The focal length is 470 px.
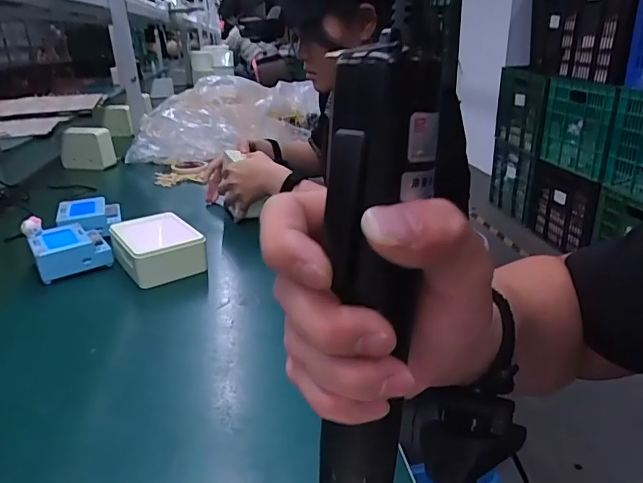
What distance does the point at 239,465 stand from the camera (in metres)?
0.384

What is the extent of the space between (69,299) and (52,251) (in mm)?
82

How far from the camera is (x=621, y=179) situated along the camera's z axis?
5.945ft

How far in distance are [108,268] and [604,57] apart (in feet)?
6.212

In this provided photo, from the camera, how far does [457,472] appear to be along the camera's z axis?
23.8cm

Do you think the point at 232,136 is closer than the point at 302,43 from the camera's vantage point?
No

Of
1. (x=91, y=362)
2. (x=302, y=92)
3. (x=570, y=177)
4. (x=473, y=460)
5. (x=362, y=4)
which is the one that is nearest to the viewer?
(x=473, y=460)

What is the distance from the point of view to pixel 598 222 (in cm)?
189.5

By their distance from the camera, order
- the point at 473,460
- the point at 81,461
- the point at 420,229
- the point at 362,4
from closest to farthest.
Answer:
the point at 420,229 < the point at 473,460 < the point at 81,461 < the point at 362,4

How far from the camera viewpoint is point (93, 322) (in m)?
0.584

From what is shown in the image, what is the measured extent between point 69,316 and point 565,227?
2.077 meters

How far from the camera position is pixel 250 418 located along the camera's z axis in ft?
1.403

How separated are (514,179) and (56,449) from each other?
2.525 metres

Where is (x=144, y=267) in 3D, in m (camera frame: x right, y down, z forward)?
(-0.241, 0.035, 0.646)

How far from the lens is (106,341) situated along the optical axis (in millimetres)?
549

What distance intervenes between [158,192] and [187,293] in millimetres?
710

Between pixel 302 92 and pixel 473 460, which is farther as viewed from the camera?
pixel 302 92

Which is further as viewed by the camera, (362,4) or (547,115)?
(547,115)

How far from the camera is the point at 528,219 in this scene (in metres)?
2.445

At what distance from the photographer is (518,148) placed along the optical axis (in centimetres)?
252.6

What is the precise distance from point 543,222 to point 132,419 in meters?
2.277

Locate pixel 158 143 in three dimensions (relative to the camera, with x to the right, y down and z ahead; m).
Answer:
(-0.422, -0.253, 1.222)

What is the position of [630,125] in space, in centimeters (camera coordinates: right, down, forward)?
(113.3, -42.4, 173.2)
